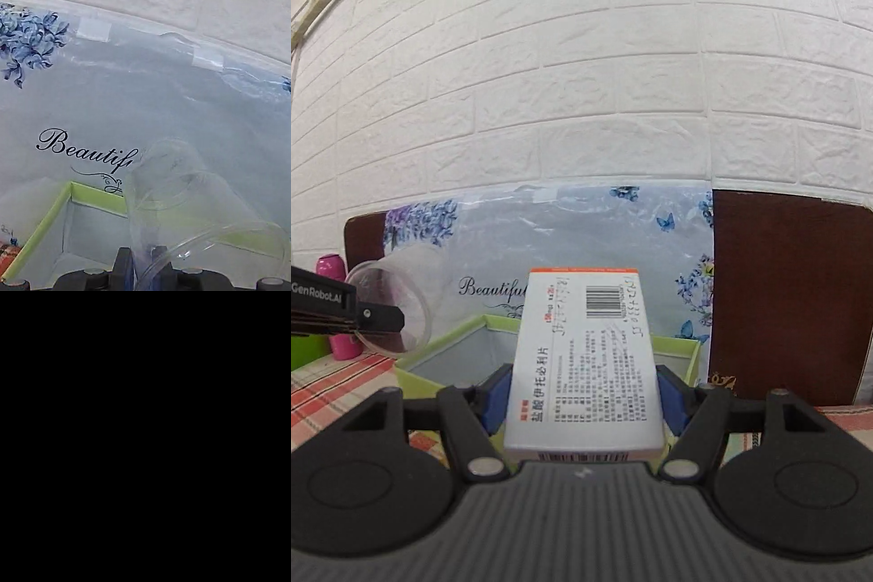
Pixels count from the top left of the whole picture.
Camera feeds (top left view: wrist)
Say the depth of point x=116, y=56.
A: 326 mm B: 460 mm
Answer:
A: 326 mm
Compute the norm of the vector from point x=72, y=219 to point x=66, y=67.
A: 289 mm B: 155 mm C: 45 mm D: 83 mm
Answer:
B: 155 mm
How much distance separates the camera from point x=177, y=0?
A: 331 mm B: 1446 mm C: 692 mm D: 159 mm
Answer:
A: 331 mm
Compute the depth of point x=66, y=67 in camera coordinates.
A: 329 mm B: 192 mm C: 112 mm
Answer:
A: 329 mm
Depth estimate for point x=64, y=105, please.
A: 340 mm B: 596 mm
Answer:
A: 340 mm
Camera-to-point x=91, y=157 range?
A: 357 mm B: 2849 mm C: 713 mm D: 1425 mm
Answer:
A: 357 mm
